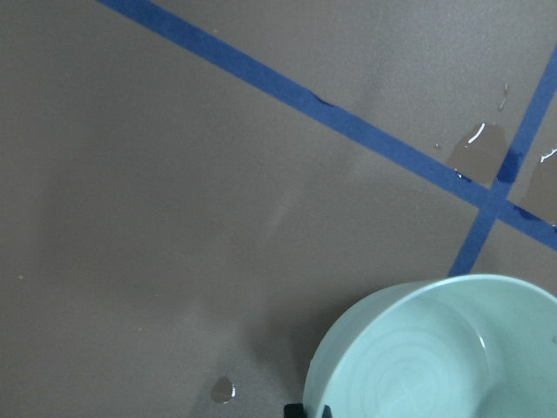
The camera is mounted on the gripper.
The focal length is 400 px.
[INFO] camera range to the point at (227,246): 0.172 m
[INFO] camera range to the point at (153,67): 0.162 m
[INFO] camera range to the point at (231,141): 0.169 m
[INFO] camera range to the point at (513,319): 0.174 m
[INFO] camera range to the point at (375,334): 0.182 m
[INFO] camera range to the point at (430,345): 0.187 m
